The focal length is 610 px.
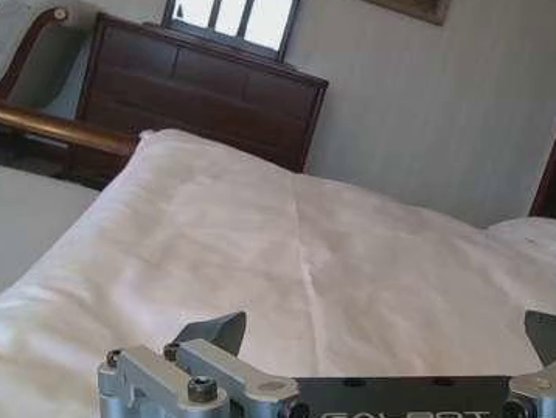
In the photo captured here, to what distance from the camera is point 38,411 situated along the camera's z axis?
16.52 inches

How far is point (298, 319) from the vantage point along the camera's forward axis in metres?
0.645

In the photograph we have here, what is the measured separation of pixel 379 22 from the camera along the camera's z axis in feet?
11.567

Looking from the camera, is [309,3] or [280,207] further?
[309,3]

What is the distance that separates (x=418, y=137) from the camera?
3698mm

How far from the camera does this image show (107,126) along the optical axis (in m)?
3.118

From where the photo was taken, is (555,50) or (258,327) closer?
(258,327)

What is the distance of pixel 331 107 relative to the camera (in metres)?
3.635

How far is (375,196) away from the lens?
1.567 m

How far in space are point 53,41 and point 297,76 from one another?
45.21 inches

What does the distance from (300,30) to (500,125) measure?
4.526ft

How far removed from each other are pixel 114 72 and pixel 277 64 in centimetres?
79.5

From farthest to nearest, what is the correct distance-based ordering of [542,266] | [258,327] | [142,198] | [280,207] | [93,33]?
1. [93,33]
2. [542,266]
3. [280,207]
4. [142,198]
5. [258,327]

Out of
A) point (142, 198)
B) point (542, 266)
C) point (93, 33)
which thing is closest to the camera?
point (142, 198)

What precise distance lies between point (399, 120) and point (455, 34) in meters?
0.616

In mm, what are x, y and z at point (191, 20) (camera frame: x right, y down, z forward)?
(-471, -1049, 3449)

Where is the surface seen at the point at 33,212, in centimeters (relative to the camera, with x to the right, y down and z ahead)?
(-49.5, 0.5, 132.1)

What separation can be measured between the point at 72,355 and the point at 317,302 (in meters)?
0.295

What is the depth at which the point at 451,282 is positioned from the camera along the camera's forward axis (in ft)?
3.242

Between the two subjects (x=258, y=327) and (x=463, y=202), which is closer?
(x=258, y=327)

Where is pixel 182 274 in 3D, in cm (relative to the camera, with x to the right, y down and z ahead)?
(-10.5, 7.3, 71.5)

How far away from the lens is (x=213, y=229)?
0.926 metres

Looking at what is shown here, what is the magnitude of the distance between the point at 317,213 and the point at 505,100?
2.910 metres
